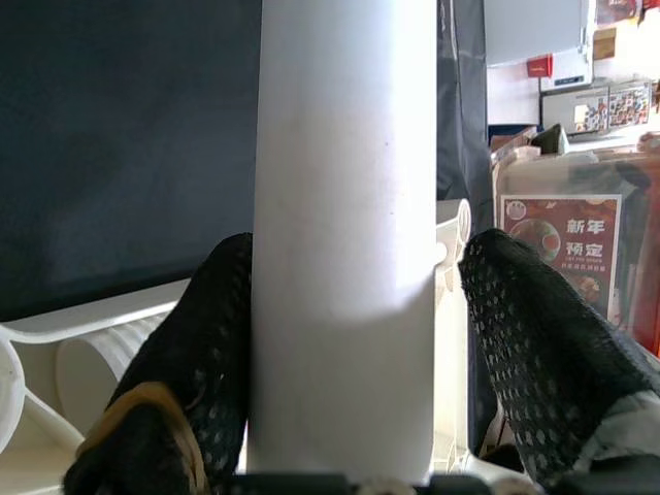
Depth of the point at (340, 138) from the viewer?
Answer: ~71 millimetres
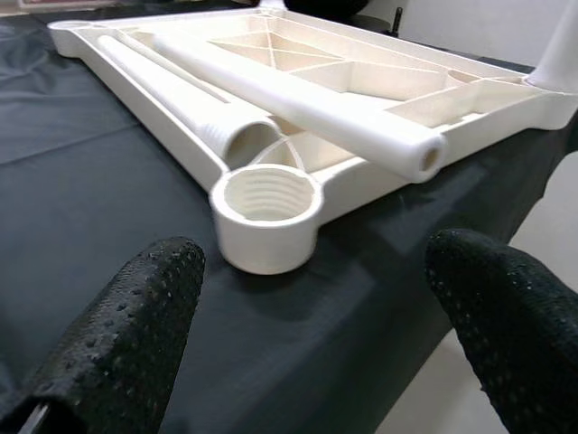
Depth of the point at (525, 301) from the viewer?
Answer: ~67 millimetres
